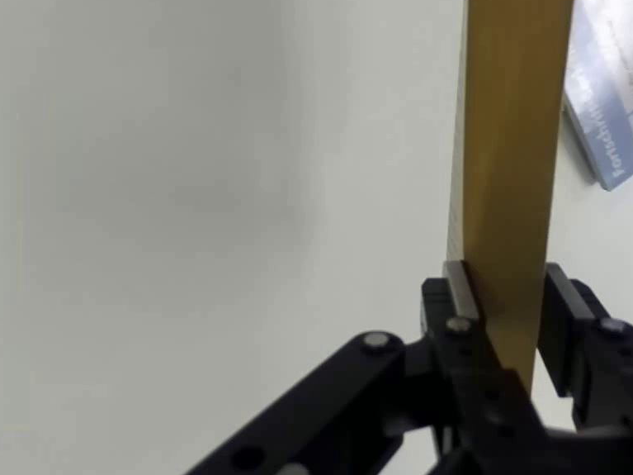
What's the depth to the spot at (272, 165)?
about 0.352 m

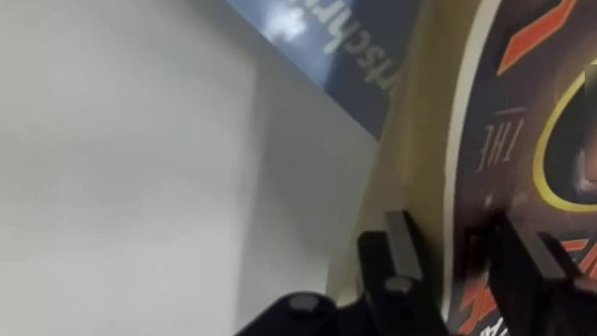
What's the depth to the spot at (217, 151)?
about 0.165 m

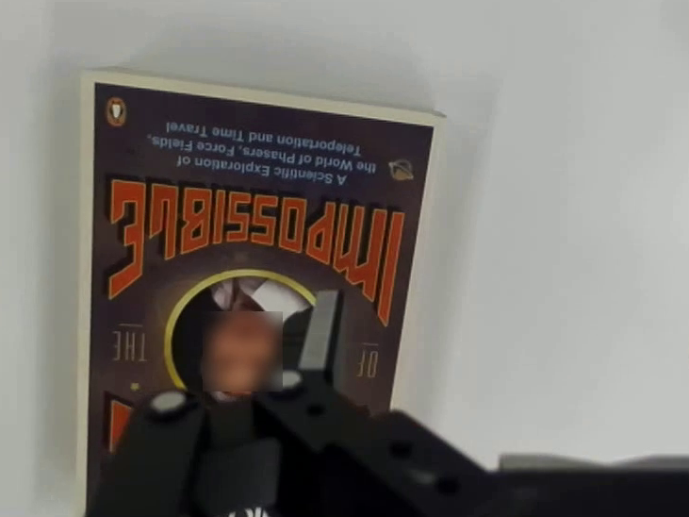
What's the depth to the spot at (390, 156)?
about 0.248 m

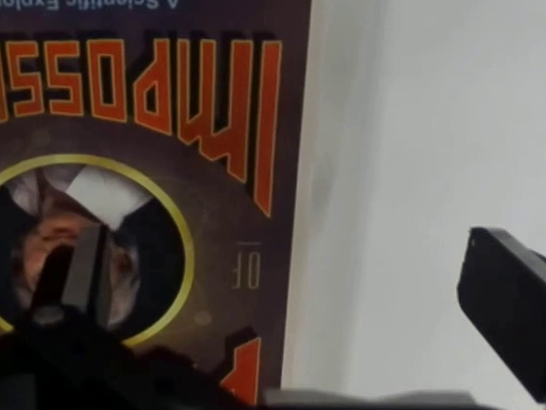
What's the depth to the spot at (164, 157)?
about 0.179 m

